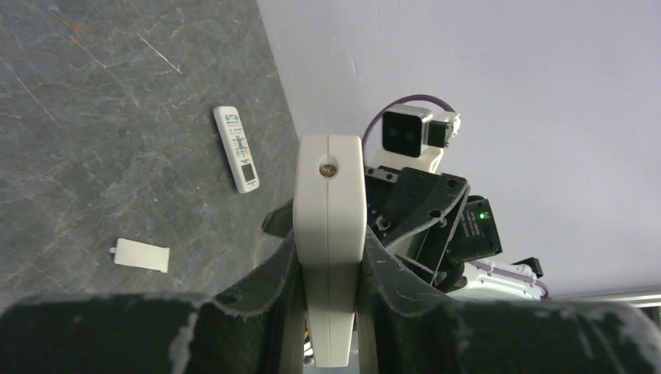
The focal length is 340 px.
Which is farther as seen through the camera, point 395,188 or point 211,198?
point 211,198

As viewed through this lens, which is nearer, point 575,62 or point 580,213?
point 575,62

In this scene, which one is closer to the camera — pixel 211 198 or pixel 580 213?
pixel 211 198

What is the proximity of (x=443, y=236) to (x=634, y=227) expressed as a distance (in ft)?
2.419

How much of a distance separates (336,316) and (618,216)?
0.856 metres

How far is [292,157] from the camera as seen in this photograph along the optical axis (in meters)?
0.745

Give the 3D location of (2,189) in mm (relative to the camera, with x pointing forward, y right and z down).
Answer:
(240, -239, 1)

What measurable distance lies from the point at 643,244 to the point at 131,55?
1012 mm

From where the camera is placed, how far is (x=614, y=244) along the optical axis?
2.444ft

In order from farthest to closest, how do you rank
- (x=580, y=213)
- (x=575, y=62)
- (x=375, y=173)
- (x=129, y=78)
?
(x=580, y=213), (x=575, y=62), (x=129, y=78), (x=375, y=173)

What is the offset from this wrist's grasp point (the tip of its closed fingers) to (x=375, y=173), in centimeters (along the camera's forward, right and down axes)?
(16.7, 3.9, -3.2)

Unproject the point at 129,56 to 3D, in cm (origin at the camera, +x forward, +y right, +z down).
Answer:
(37.2, -23.0, -14.7)

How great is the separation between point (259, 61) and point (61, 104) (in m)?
0.444

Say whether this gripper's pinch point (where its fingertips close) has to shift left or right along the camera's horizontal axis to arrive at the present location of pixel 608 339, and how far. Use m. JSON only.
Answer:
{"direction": "right", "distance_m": 0.027}

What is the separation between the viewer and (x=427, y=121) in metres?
0.299

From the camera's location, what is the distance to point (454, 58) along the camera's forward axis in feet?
2.339

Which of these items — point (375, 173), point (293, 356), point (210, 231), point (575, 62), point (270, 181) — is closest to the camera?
point (293, 356)

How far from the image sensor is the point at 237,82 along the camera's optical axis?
585 millimetres

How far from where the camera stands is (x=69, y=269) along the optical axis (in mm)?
270

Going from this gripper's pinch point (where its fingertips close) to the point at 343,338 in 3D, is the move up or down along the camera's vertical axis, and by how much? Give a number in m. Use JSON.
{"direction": "down", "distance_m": 0.048}

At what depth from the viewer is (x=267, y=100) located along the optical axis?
2.243ft

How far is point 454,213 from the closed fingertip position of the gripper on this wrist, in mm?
144

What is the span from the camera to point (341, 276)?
0.111 m

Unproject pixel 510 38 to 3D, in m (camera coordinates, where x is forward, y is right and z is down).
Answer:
(0.680, 0.357, -0.305)

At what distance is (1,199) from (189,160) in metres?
0.203

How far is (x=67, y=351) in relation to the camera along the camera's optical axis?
0.100 feet

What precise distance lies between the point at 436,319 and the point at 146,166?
0.392 m
